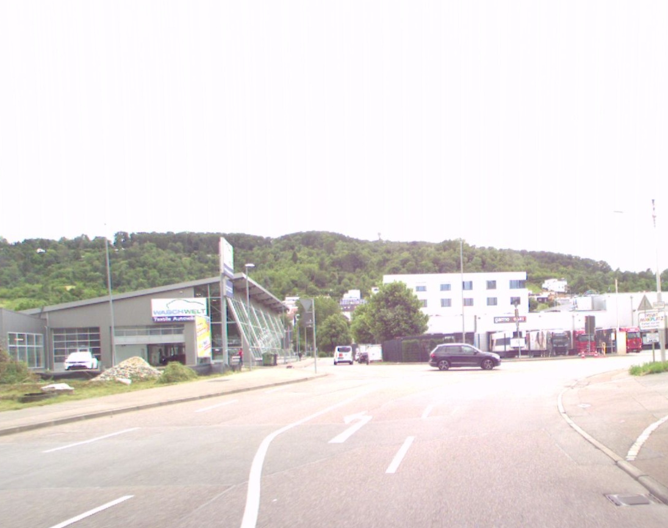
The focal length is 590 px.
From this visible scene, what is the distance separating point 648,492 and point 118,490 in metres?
5.87

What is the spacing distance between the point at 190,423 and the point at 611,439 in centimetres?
936

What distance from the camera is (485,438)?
947 cm

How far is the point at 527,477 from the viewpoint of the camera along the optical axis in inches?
257

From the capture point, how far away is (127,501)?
6.42m

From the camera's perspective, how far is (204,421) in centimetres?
1422

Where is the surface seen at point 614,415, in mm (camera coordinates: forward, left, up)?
(11476, -5968, -3156)

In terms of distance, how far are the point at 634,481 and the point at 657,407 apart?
7.47m

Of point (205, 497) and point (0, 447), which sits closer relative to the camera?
point (205, 497)

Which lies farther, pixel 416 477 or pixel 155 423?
pixel 155 423

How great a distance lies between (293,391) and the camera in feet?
74.9

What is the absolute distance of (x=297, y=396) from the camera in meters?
20.3

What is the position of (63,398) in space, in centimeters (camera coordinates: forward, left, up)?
(2124, 865, -450)

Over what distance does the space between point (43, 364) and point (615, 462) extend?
209ft

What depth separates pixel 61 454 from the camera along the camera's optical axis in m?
9.99

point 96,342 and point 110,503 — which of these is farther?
point 96,342

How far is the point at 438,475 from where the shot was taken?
676 centimetres

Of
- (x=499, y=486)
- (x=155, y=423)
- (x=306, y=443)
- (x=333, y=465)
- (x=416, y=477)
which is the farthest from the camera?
(x=155, y=423)

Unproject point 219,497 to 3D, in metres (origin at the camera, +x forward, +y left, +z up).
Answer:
(6.25, 1.16, -2.41)

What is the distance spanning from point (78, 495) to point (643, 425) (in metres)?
8.81

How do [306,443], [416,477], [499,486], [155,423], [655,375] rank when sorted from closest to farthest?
[499,486] < [416,477] < [306,443] < [155,423] < [655,375]

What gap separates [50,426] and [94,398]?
20.0 feet

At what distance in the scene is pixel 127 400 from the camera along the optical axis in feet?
65.3
